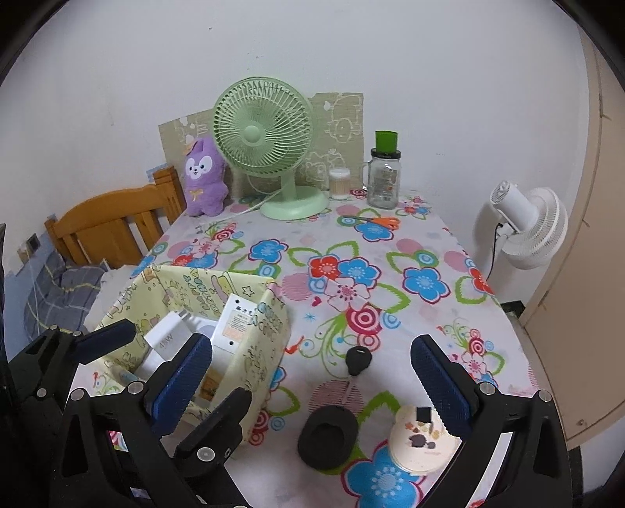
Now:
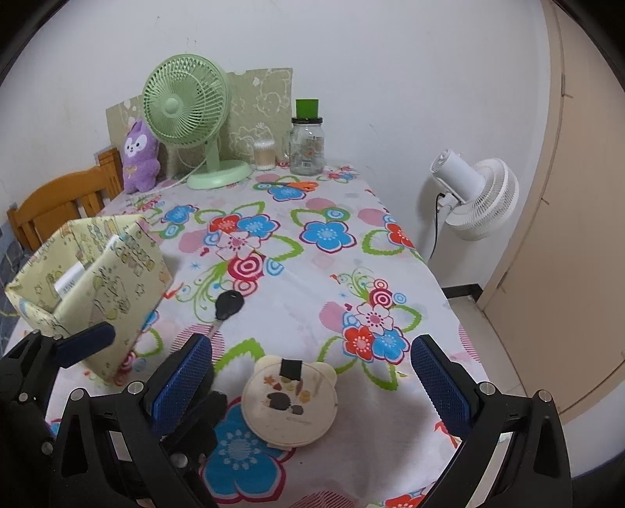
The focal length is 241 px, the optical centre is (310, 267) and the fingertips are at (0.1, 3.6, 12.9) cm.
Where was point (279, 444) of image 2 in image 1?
[420, 472]
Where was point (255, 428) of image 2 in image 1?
[401, 464]
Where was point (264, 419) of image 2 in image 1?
[408, 456]
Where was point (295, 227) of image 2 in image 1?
[395, 274]
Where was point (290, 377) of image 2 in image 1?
[424, 421]
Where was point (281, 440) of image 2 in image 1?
[421, 469]
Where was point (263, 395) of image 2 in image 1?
[405, 438]
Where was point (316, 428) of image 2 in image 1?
[445, 456]
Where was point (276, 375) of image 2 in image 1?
[414, 421]
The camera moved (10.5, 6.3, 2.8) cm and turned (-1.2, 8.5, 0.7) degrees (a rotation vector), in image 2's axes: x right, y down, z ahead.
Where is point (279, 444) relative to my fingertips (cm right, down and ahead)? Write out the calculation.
In image 1: (420, 472)
Lens distortion: too large to triangulate
Estimated depth ≈ 13.6 cm
Right of the camera ≈ -2.1 cm
Down from the camera ≈ 12.5 cm
From the fingertips = (right, down, depth) − fingertips = (-2.1, 12.5, 13.6) − (0.1, 3.6, 12.9) = (-2.2, 8.9, 0.7) cm
If I closed now, would that point be between the fingertips? no
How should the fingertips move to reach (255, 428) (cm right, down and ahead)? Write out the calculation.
In image 1: (401, 464)
Lens distortion: too large to triangulate
Estimated depth ≈ 14.5 cm
Right of the camera ≈ -4.0 cm
Down from the camera ≈ 11.8 cm
From the fingertips = (right, down, depth) − fingertips = (-4.0, 11.8, 14.5) − (0.1, 3.6, 12.9) = (-4.1, 8.2, 1.6) cm
If I closed now, would that point be between the fingertips? no
